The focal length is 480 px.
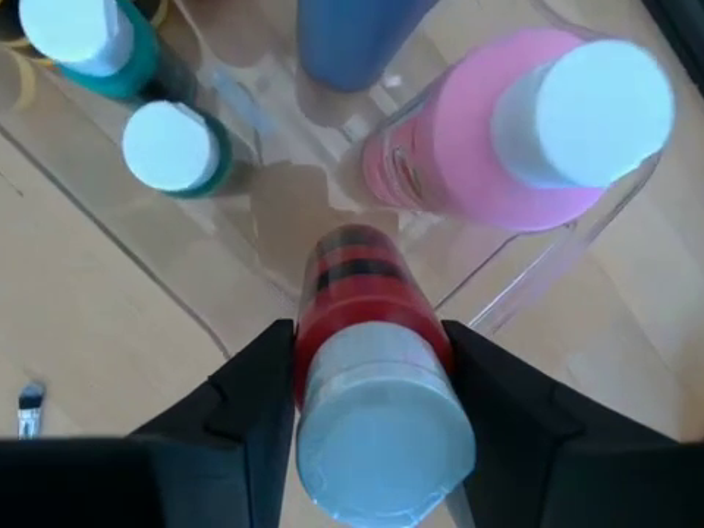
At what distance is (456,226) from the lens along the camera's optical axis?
0.264 meters

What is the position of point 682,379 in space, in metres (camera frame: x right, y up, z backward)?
(0.197, -0.069, -0.294)

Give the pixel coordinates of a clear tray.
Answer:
[563, 233]

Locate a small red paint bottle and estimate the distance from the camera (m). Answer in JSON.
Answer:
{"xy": [364, 286], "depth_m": 0.099}

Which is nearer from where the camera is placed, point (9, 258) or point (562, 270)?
point (9, 258)

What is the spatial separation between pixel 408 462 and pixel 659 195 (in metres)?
0.270

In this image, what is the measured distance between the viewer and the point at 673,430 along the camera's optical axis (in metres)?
0.299

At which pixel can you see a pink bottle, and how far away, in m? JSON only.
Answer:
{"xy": [521, 132], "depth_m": 0.101}

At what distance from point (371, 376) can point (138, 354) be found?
224mm

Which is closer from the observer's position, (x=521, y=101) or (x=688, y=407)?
(x=521, y=101)

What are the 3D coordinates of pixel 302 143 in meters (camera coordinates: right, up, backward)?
(-0.026, 0.063, -0.248)

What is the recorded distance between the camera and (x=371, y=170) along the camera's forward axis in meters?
0.228

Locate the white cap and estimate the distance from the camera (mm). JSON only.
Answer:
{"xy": [389, 426], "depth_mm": 68}

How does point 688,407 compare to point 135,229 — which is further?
point 688,407

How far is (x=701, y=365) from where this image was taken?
0.294 m

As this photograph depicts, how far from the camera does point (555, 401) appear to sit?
7.1cm

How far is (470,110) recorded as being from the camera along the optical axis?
113mm

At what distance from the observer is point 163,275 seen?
249 millimetres

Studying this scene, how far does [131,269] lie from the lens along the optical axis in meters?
0.247

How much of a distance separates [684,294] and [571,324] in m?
0.069

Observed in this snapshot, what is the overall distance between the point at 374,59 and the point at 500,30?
0.103m
